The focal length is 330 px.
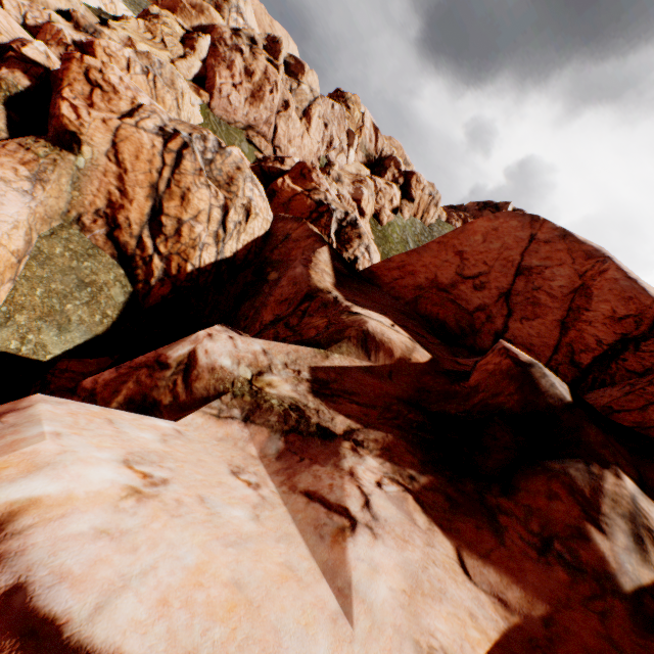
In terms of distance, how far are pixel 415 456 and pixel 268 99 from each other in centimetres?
3111

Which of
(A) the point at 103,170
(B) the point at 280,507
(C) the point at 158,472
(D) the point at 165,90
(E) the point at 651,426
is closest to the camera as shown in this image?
(C) the point at 158,472

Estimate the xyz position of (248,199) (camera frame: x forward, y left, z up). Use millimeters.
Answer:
(19547, 4673, 7605)

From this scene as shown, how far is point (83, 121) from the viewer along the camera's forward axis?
1453 cm

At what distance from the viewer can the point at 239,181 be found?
62.0 ft

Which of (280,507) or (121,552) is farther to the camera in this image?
(280,507)

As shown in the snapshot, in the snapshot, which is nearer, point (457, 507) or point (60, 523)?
point (60, 523)

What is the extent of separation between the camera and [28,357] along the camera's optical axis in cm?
1132

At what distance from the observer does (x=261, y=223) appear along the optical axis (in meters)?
20.9

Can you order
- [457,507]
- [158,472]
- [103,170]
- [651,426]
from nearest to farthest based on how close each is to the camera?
[158,472], [457,507], [651,426], [103,170]

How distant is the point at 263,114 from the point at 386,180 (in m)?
27.1

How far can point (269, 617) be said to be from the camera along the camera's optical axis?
3.41 meters

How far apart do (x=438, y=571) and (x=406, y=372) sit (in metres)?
7.45

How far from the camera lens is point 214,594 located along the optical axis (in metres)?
3.34

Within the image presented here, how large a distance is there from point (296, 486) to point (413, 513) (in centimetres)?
232

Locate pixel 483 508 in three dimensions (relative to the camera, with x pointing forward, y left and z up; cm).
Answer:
(687, -330, -381)

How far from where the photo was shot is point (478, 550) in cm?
600

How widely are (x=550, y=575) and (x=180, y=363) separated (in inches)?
356

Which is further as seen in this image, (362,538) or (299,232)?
(299,232)

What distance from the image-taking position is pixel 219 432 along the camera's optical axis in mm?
7461

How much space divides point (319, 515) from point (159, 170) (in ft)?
56.2

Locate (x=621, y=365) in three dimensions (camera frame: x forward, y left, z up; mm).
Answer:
(14117, -12728, -1654)

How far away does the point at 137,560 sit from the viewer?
3258 mm
